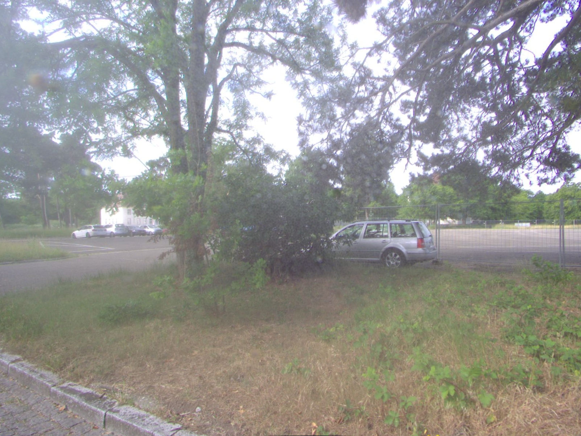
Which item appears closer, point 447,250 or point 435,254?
point 435,254

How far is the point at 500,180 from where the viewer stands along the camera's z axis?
10.7m

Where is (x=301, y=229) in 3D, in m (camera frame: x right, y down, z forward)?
(0.23, 0.23, 7.44)

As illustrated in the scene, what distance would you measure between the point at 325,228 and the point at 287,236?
1294mm

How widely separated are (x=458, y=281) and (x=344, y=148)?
3626 millimetres

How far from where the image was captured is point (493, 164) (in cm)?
1016

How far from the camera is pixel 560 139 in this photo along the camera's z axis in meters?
9.34

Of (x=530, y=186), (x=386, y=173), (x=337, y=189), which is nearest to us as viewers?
(x=386, y=173)

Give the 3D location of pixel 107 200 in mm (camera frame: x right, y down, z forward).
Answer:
(-1928, -176, 3884)

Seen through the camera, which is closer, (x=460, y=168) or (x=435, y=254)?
(x=435, y=254)

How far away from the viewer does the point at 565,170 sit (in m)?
9.59

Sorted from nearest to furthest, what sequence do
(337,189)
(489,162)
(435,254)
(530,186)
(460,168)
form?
1. (337,189)
2. (435,254)
3. (530,186)
4. (489,162)
5. (460,168)

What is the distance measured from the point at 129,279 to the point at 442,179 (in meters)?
10.2

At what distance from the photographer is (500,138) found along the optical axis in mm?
10839

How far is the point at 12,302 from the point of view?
6.36 metres

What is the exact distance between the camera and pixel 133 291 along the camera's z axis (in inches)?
274

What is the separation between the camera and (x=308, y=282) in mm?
7805

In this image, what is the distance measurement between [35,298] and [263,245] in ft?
14.3

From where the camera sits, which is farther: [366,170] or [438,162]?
[438,162]

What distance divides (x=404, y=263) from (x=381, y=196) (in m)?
2.01

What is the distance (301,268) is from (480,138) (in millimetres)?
7360

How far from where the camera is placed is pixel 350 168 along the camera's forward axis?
7928mm

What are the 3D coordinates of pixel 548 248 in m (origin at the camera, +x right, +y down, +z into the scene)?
(13.45, 1.55, 17.92)
